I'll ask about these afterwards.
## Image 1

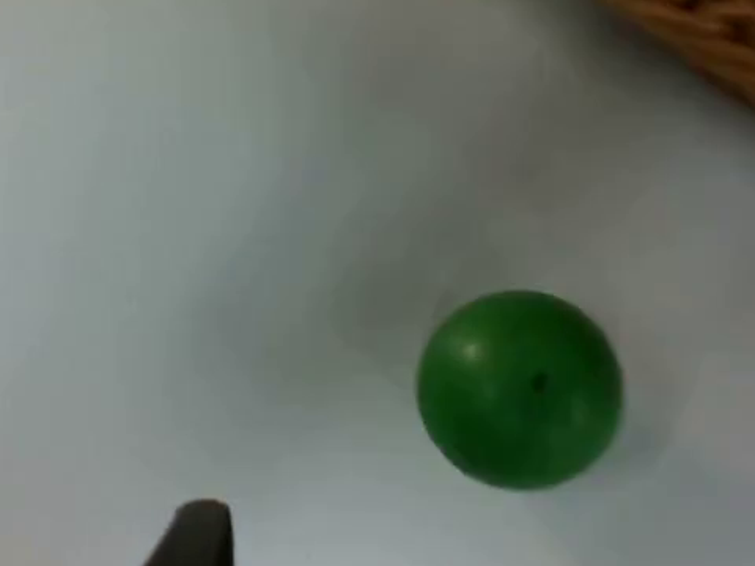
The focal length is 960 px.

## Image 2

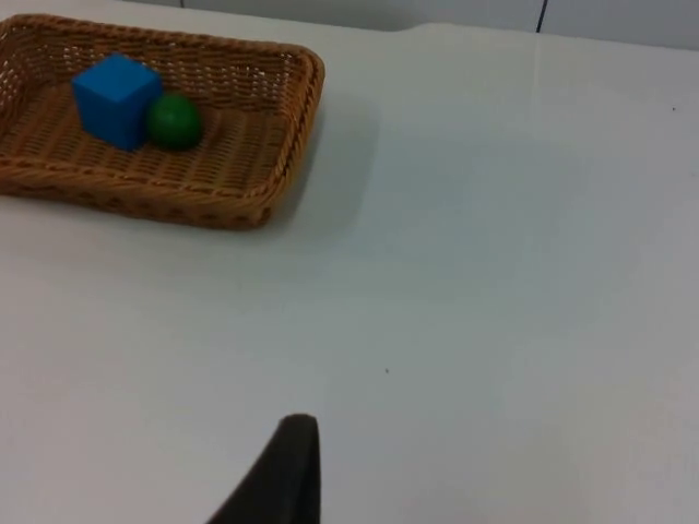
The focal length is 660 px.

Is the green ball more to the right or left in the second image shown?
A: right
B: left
B: left
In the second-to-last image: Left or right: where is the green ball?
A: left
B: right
B: right
